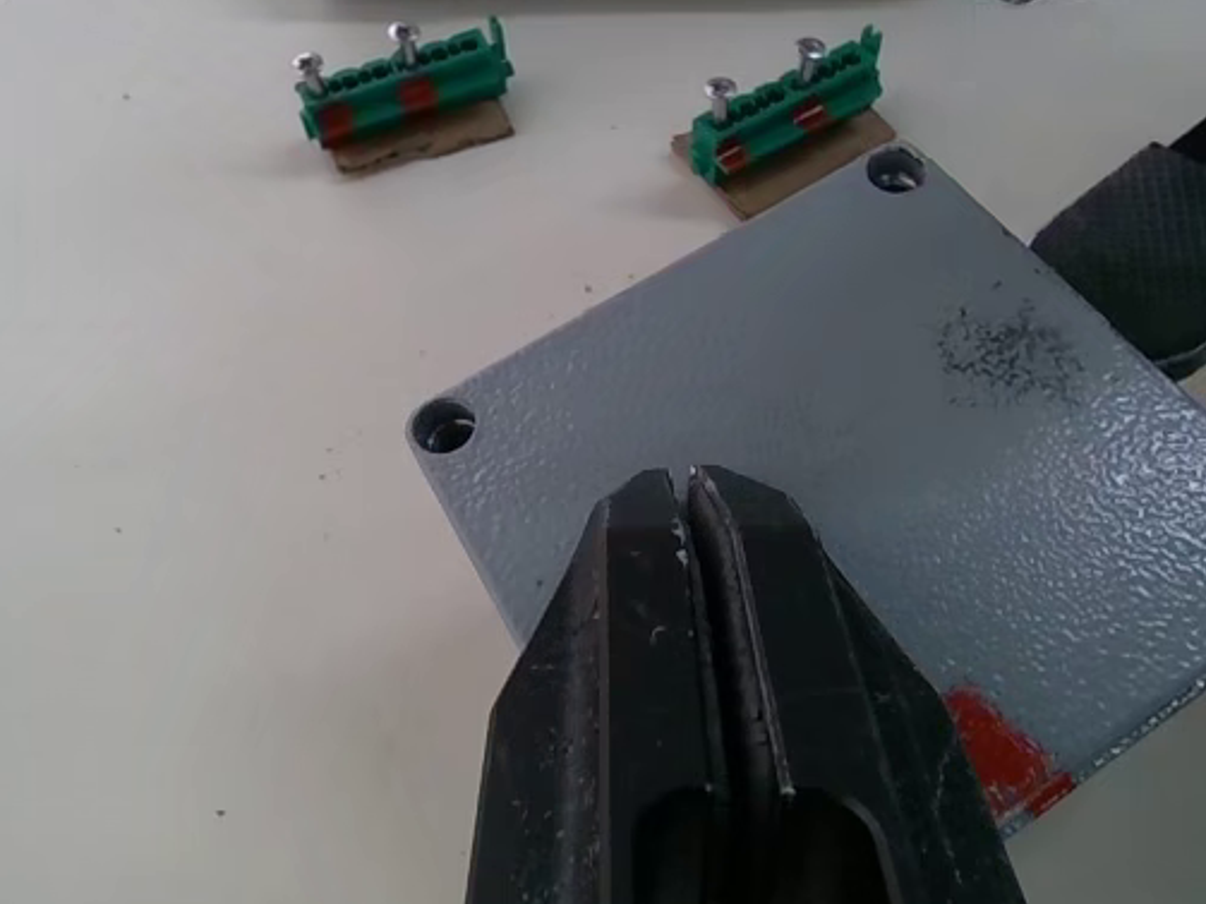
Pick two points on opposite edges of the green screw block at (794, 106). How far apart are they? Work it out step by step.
Actual span ≈ 4.6 cm
Edge pixels: (692, 160), (876, 63)
Span in pixels = √((876 − 692)² + (160 − 63)²) = 208 px
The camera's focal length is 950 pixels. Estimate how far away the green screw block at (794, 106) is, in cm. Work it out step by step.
Depth = focal length × actual span / span in pixels = 950 × 4.6 / 208 = 21.0 cm
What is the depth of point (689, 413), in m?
0.11
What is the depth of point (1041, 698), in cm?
9.1
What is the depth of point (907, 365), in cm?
11.1
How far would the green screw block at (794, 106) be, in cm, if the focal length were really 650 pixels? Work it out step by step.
Depth = focal length × actual span / span in pixels = 650 × 4.6 / 208 = 14.4 cm
